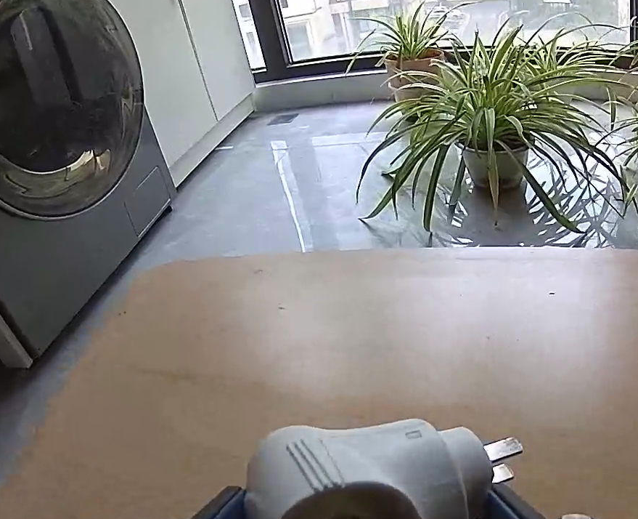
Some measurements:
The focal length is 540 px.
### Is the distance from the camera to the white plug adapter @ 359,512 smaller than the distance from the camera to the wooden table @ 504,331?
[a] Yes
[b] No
[a] Yes

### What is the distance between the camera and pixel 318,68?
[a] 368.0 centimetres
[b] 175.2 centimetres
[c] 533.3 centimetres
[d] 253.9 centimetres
[b] 175.2 centimetres

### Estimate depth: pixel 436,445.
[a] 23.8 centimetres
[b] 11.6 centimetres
[b] 11.6 centimetres

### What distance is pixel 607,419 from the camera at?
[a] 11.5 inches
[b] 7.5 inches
[b] 7.5 inches

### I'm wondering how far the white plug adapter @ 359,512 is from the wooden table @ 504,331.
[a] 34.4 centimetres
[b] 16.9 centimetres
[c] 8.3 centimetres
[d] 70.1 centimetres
[b] 16.9 centimetres

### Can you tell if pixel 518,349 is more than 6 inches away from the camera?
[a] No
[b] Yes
[b] Yes

